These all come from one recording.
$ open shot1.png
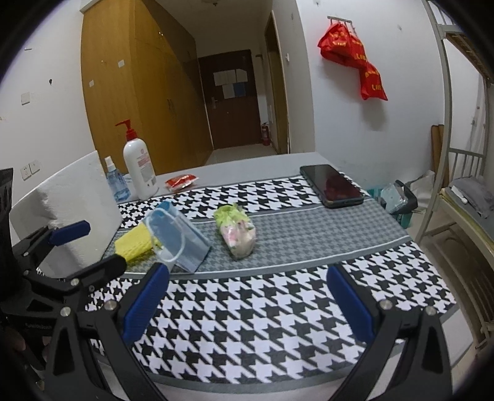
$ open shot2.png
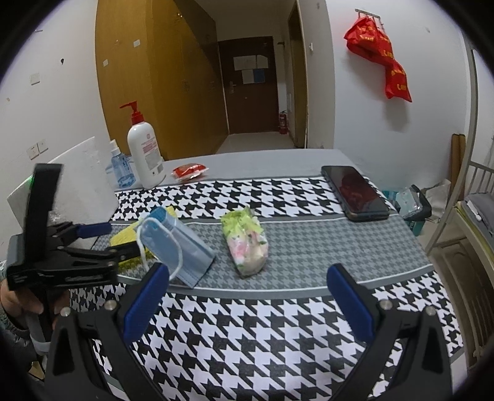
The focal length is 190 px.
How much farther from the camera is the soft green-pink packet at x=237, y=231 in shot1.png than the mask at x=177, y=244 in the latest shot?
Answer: 0.073 m
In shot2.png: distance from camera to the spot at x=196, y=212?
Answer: 0.291 m
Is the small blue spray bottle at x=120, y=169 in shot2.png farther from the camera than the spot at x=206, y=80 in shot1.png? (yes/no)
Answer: No
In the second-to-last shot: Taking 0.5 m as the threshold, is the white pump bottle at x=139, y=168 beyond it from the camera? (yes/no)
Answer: No
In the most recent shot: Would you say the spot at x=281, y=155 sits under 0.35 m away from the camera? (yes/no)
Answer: No
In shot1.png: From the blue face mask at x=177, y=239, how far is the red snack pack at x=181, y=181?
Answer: 0.256 m
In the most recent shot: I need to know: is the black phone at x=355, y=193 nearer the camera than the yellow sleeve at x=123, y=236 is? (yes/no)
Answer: No
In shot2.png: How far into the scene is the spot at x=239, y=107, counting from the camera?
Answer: 3.390 m
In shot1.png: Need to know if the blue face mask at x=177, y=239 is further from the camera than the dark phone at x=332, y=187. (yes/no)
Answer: No
